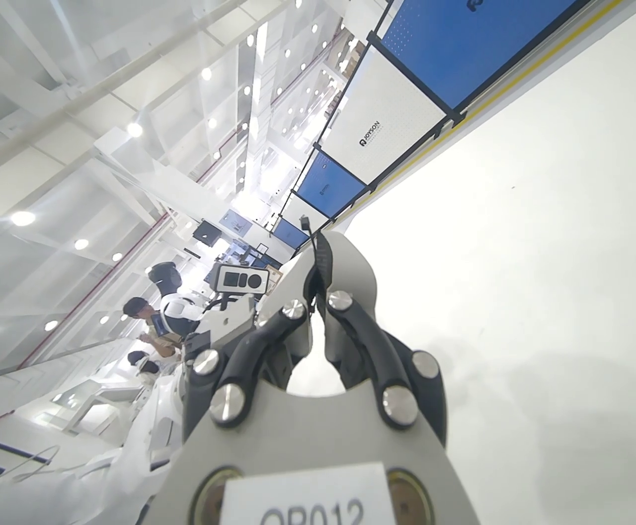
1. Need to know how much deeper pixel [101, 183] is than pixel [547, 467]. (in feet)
10.1 ft
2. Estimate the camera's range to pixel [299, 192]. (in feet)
13.0 ft
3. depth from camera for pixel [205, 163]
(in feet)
15.4 ft
